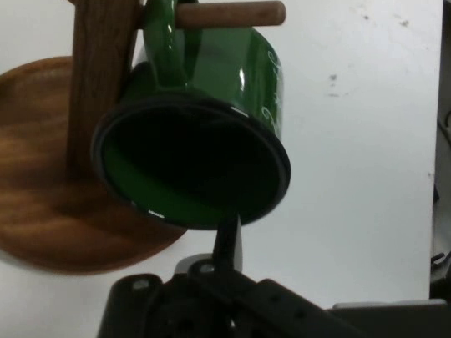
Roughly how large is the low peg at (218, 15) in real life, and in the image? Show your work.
Actual size ≈ 4.5 cm
Edge pixels: (176, 17), (285, 12)
Size in pixels = sqrt((285 - 176)^2 + (17 - 12)^2) = 109 px
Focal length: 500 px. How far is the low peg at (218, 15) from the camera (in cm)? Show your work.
Depth = focal length * actual size / size in pixels = 500 * 4.5 / 109 = 20.6 cm
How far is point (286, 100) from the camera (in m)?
0.406
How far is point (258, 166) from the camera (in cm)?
26.3
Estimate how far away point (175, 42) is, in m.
0.206
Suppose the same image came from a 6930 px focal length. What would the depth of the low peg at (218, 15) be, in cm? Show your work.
Depth = focal length * actual size / size in pixels = 6930 * 4.5 / 109 = 286.1 cm
